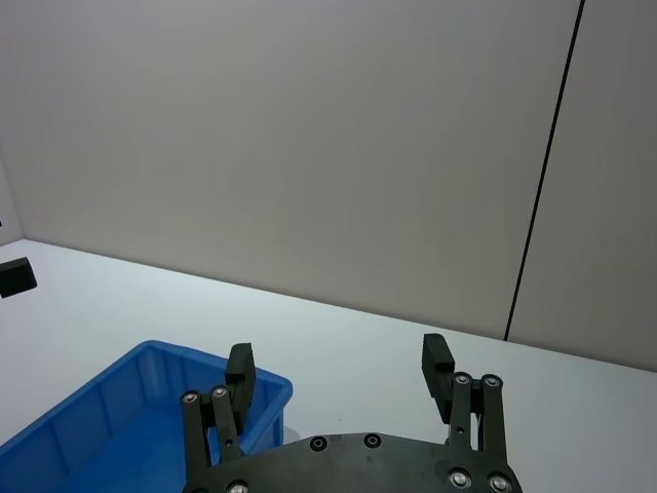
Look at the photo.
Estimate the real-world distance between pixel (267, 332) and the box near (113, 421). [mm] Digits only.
225
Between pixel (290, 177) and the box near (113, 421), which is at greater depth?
pixel (290, 177)
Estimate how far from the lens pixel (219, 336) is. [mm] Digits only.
559
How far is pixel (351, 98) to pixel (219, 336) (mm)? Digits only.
368
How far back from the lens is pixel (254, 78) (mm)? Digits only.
568
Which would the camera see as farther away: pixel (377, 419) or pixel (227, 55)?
pixel (227, 55)
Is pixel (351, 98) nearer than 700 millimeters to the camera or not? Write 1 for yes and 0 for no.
1
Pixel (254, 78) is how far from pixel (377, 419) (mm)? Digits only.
471
